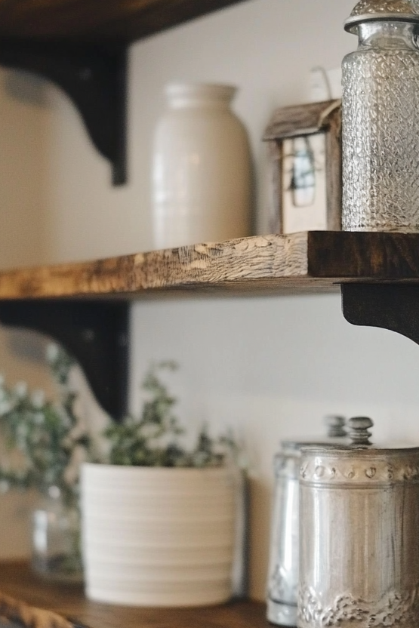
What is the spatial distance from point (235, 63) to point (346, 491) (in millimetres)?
676

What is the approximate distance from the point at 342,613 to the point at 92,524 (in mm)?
503

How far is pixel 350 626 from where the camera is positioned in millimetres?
1162

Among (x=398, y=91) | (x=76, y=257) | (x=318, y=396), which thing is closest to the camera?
(x=398, y=91)

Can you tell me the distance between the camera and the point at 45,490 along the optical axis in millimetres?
1969

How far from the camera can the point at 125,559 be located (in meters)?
1.55

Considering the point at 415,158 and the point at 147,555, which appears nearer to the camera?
the point at 415,158

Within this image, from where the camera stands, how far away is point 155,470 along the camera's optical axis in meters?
1.54

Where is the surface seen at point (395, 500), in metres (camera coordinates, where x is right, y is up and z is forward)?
(0.17, -0.17, 1.17)

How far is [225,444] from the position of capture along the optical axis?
1.62 meters

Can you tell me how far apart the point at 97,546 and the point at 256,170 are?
1.63 feet

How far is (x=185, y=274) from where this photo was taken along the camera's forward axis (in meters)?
1.21

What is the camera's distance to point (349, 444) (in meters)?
1.30

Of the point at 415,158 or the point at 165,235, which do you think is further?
the point at 165,235

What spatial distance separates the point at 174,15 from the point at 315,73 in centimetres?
42

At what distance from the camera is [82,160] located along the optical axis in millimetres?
2034

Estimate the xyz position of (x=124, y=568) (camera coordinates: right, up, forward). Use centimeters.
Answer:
(-10, -31, 155)

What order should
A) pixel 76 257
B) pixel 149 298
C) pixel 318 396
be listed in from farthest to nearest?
1. pixel 76 257
2. pixel 149 298
3. pixel 318 396

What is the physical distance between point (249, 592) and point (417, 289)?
0.61m

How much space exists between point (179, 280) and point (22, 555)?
1005 mm

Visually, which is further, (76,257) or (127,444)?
(76,257)

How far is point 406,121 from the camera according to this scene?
1.12 metres

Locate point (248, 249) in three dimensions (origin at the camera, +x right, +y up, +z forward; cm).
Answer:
(3, 5, 109)
